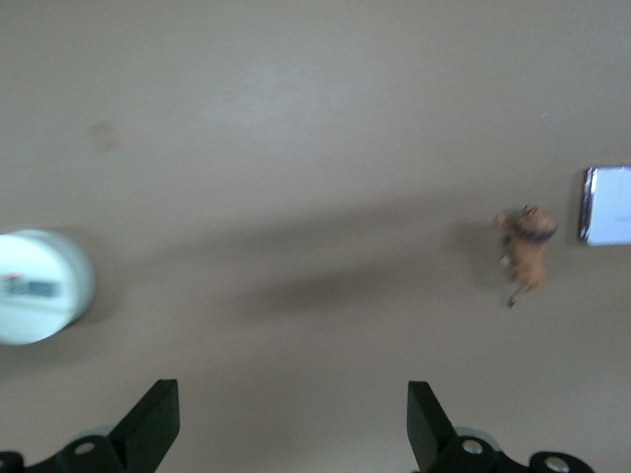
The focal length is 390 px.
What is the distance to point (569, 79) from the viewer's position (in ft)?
1.351

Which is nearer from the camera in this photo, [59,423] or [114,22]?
[114,22]

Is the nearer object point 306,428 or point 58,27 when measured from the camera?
point 58,27

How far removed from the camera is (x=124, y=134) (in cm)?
40.5

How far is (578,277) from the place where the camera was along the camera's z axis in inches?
18.06

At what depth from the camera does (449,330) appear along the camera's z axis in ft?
1.526

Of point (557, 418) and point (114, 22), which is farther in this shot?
point (557, 418)

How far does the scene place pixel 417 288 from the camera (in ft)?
1.484

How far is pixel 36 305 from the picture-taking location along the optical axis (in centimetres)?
40.6

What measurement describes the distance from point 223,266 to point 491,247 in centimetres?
30.8

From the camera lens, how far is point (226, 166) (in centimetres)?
41.6

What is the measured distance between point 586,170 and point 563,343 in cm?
21.3

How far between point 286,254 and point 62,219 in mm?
245

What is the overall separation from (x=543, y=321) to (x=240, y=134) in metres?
0.418

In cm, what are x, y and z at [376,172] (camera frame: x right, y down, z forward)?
(6.6, -7.0, 42.3)

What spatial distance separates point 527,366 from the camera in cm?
47.9

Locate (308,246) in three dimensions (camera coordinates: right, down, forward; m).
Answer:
(-0.007, 0.011, 0.437)
